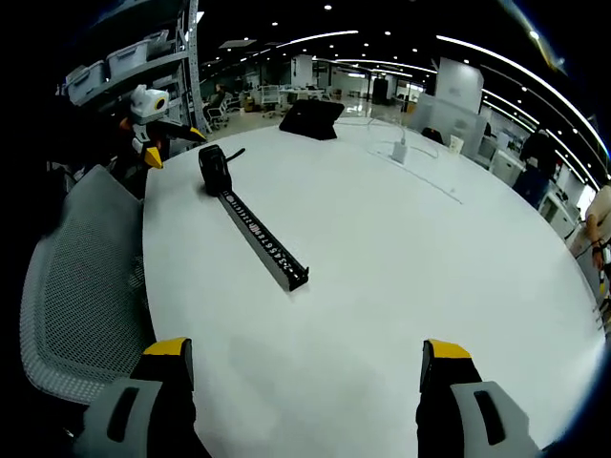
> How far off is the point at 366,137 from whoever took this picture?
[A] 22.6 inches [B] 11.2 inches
[A] 22.6 inches
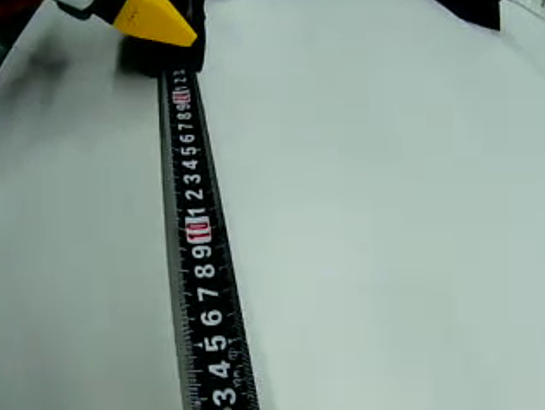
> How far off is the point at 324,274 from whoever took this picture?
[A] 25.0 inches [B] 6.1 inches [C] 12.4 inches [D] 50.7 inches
[B] 6.1 inches
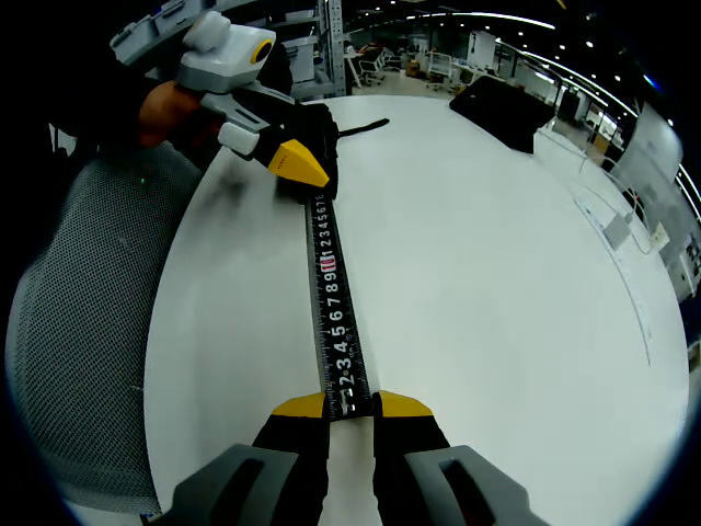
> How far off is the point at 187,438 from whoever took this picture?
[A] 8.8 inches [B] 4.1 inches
[B] 4.1 inches
